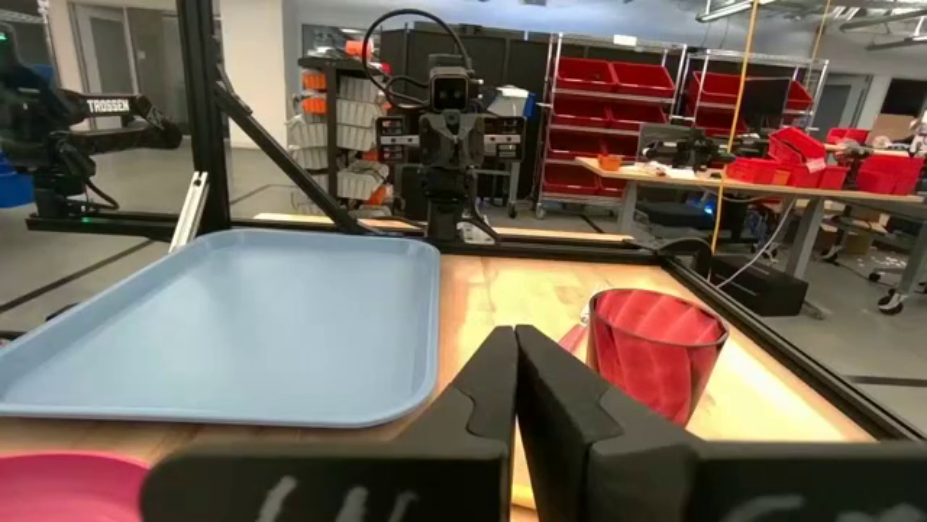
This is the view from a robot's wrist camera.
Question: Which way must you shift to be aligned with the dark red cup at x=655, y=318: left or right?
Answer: Right.

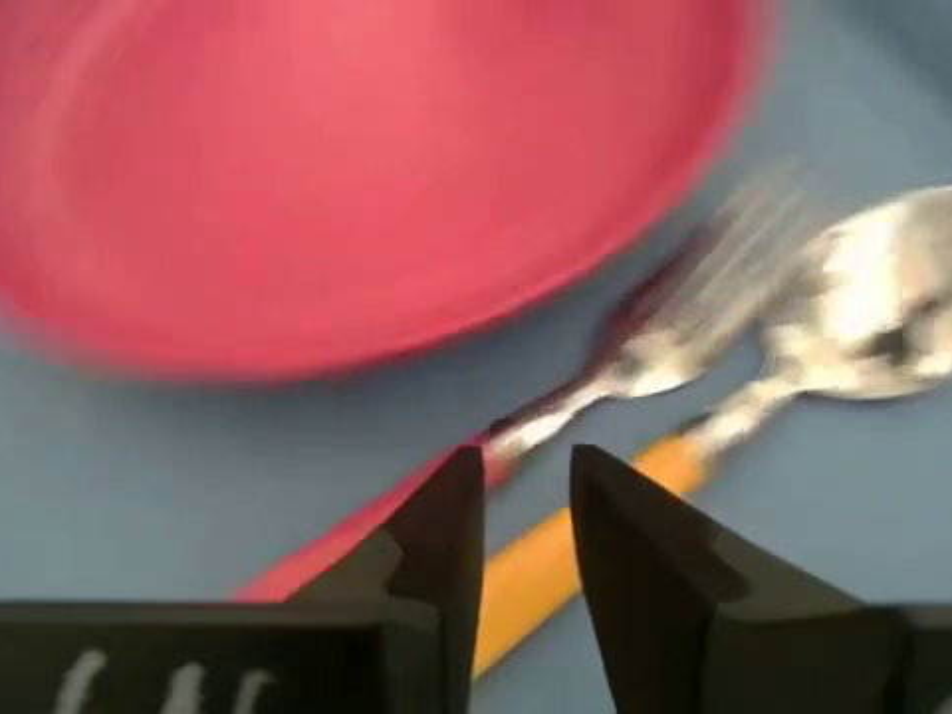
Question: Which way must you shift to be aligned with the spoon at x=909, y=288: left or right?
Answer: Right.

